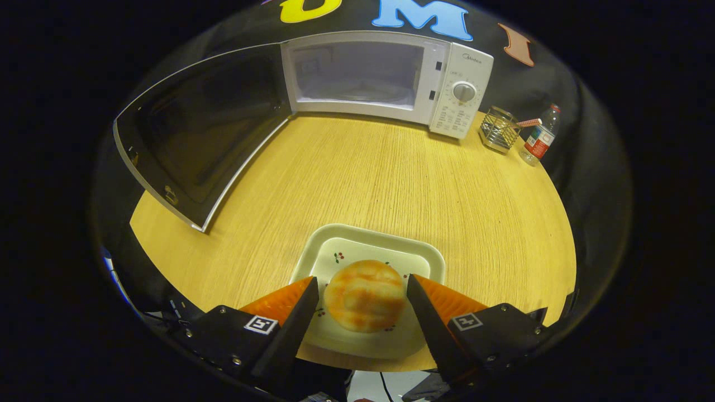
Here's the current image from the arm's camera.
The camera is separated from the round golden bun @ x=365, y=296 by 13 centimeters.
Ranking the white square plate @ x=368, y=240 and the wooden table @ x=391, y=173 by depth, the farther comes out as the wooden table.
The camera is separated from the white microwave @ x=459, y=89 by 20 centimeters.
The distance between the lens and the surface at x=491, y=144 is 31 centimeters.
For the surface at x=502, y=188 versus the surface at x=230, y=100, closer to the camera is the surface at x=230, y=100.
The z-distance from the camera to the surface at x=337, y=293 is 14 centimeters.
